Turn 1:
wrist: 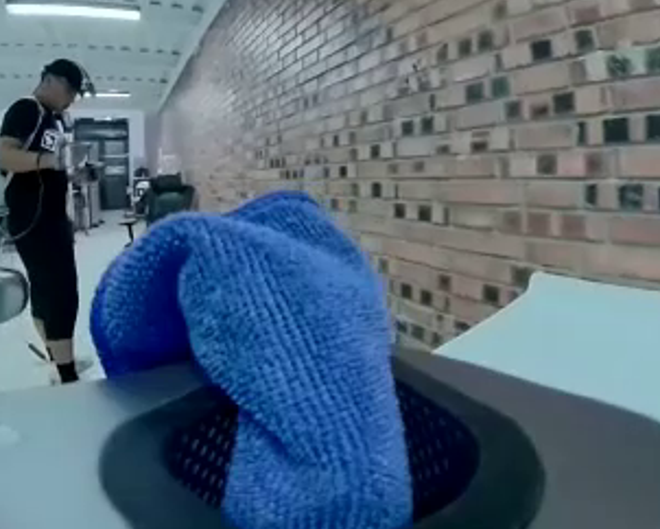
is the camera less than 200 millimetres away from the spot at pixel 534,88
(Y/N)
N
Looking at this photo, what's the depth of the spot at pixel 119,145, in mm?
Approximately 4434 millimetres
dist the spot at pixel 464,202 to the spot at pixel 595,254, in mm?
Approximately 314 millimetres
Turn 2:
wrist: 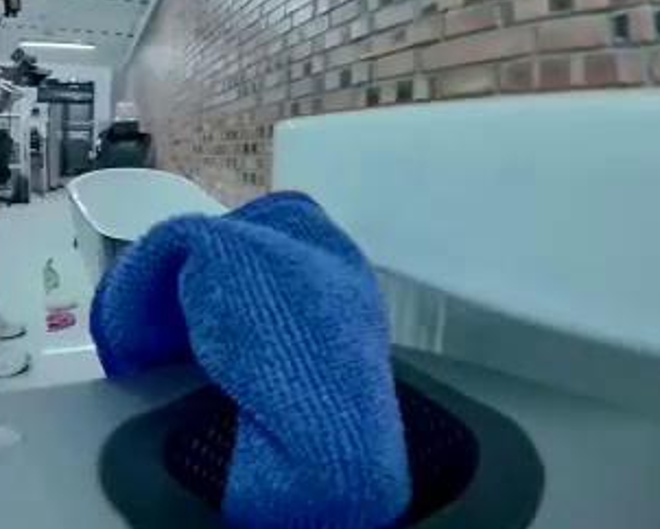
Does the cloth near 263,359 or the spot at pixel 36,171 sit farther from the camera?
The spot at pixel 36,171
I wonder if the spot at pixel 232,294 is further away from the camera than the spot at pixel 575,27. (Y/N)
N
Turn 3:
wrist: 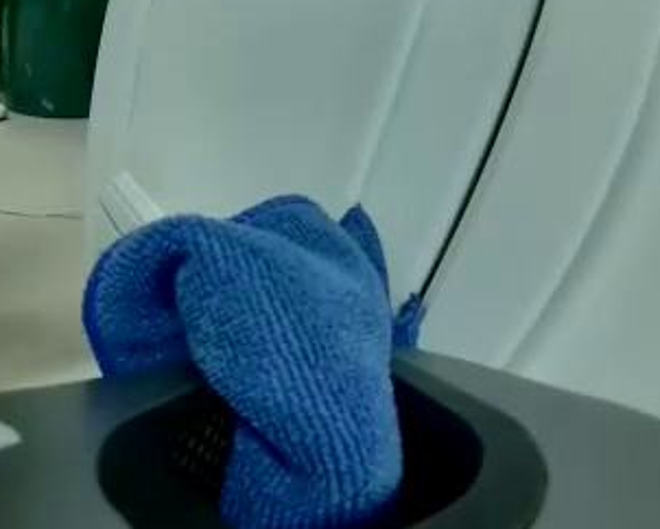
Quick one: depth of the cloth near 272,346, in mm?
Approximately 62 millimetres
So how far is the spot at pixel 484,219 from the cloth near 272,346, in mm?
Approximately 67 millimetres
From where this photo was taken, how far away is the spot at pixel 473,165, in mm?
Approximately 87 millimetres
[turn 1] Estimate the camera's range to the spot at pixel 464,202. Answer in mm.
Approximately 747 millimetres
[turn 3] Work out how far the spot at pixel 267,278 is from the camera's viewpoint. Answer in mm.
Approximately 65 millimetres
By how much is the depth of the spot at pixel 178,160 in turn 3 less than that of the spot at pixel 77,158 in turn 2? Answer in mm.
4001 millimetres
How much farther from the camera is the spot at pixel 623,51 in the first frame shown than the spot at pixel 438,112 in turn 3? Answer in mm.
287 millimetres
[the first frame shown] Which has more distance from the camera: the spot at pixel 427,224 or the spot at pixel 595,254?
The spot at pixel 427,224
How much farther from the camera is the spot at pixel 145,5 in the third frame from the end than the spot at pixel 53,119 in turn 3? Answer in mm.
1496 millimetres
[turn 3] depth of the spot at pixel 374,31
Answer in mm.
Approximately 93 millimetres
